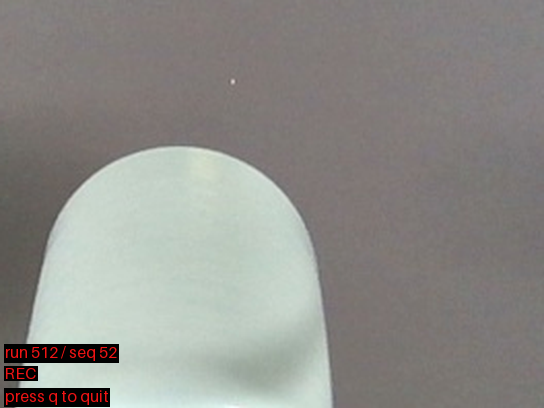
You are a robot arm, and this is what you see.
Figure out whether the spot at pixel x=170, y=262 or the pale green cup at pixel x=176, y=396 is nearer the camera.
The pale green cup at pixel x=176, y=396.
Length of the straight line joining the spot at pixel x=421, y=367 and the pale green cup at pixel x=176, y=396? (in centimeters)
41.0 centimeters.
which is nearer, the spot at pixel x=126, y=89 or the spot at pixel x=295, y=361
The spot at pixel x=295, y=361.
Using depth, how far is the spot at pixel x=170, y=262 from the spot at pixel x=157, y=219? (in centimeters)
1.7 centimeters.
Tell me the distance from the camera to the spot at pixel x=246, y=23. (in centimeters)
43.1 centimeters.
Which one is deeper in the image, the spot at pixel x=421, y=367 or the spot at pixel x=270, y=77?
The spot at pixel x=421, y=367.
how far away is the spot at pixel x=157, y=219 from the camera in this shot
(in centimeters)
16.9 centimeters.
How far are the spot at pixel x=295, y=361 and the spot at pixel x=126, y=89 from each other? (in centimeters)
32.2 centimeters.
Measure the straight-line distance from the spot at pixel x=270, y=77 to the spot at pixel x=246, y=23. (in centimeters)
3.3 centimeters.
